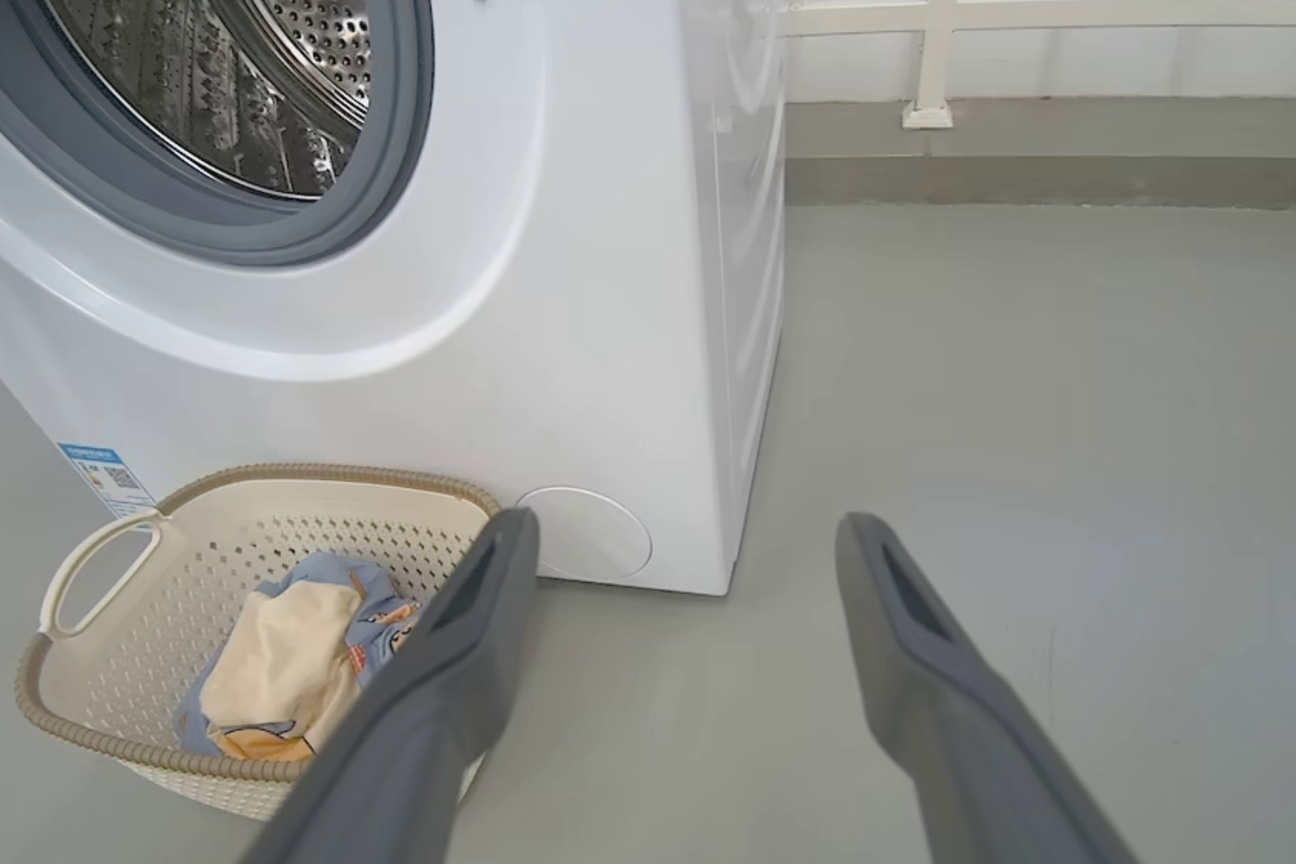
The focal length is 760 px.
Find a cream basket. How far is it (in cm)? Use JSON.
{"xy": [106, 672], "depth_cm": 49.0}
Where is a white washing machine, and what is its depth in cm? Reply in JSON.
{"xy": [318, 120], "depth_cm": 55.4}
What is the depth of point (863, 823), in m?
0.448
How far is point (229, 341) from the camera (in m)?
0.519
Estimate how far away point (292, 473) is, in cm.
56.3
